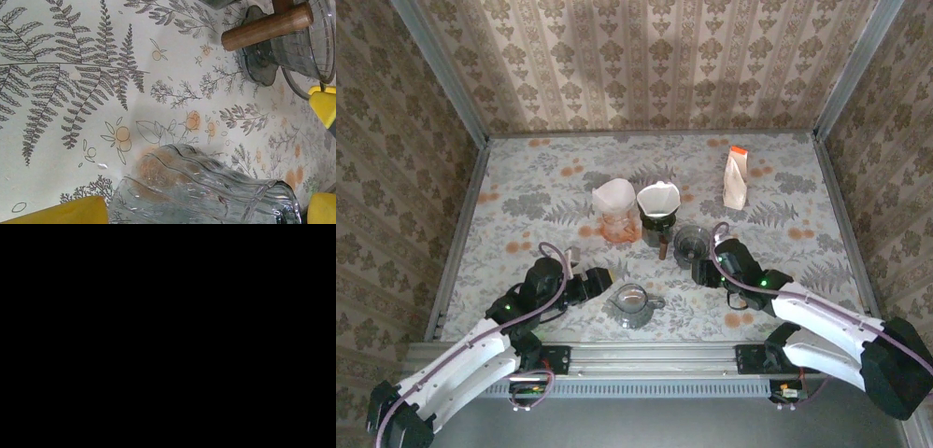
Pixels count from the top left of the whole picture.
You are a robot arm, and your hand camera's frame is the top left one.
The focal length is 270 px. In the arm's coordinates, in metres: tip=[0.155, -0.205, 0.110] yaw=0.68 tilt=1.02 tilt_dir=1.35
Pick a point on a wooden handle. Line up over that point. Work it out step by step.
Wooden handle: at (266, 26)
Going straight down, the gripper lands at: (70, 180)
Gap right in the picture ~ 0.129 m
Gap up in the picture ~ 0.114 m
Picture right, in the arm's axes = (cos(yaw), sin(yaw)) = (cos(0.68), sin(0.68)) = (0.778, 0.629)
Picture up, in the arm's axes = (-sin(yaw), cos(yaw)) = (-0.629, 0.778)
Move = gap right * picture right + gap up * picture up = 0.129 * (0.778, 0.629) + 0.114 * (-0.629, 0.778) = (0.029, 0.170) m
Target = tip + move = (0.155, -0.205) + (0.029, 0.170) = (0.184, -0.035) m
Distance to move = sqrt(0.029**2 + 0.170**2) = 0.172 m
Lined up before the move (within 0.02 m)? 0.172 >= 0.02, so no
